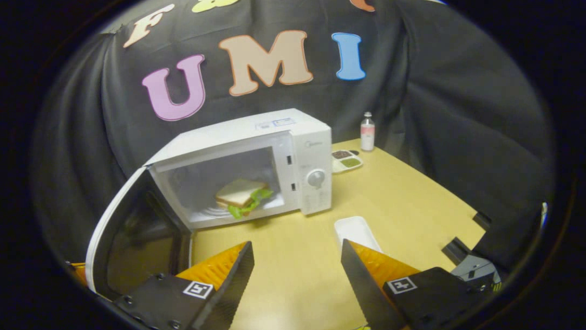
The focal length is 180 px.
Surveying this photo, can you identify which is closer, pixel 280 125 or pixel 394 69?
pixel 280 125

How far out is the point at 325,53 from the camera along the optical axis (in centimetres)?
58.8

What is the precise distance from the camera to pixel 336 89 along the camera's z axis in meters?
0.696

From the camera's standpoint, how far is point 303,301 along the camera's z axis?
8.79 inches

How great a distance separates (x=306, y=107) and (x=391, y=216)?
578 millimetres

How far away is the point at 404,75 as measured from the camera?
69.4 cm

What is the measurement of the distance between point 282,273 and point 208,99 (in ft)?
2.265

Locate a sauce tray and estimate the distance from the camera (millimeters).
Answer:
(346,160), 663 millimeters

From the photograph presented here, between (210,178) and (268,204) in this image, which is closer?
(268,204)

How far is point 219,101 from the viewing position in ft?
1.945

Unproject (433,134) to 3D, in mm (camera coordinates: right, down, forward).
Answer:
(774, -207, 703)

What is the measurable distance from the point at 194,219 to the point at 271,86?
59.6cm

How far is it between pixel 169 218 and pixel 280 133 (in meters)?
0.353

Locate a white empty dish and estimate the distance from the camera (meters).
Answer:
(357, 232), 0.348 meters

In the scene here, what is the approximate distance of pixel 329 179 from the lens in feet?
1.287

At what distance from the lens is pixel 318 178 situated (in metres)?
0.374

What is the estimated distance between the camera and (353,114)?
0.778 metres

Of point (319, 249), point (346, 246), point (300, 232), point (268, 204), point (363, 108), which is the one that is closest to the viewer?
point (346, 246)

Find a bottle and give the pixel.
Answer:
(367, 131)

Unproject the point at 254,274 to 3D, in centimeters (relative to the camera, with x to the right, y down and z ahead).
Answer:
(-8.2, 26.0, 28.8)

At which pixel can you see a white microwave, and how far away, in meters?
[250, 136], 0.337 meters

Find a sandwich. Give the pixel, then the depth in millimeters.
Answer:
[242,195], 412 millimeters
